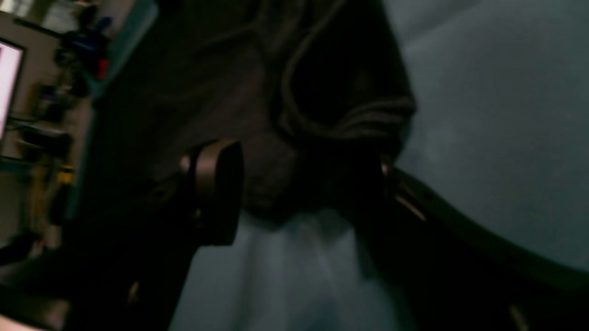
1. In this picture, how far from the camera is pixel (413, 98)? Give it in mm.
114 millimetres
2. Depth check: which is nearer the camera, pixel (487, 46) or pixel (392, 16)?
Pixel (487, 46)
3. What is the depth separation between pixel (467, 16) and pixel (223, 282), the farther of the two? Give it in mm.
76 millimetres
4. What's the depth of pixel (553, 121) in this frame? Give it in mm.
87 millimetres
5. Estimate depth: pixel (508, 105). Give it in mm.
95 millimetres
6. distance from pixel (508, 105) to pixel (487, 46)? Give it in mm.
27 millimetres
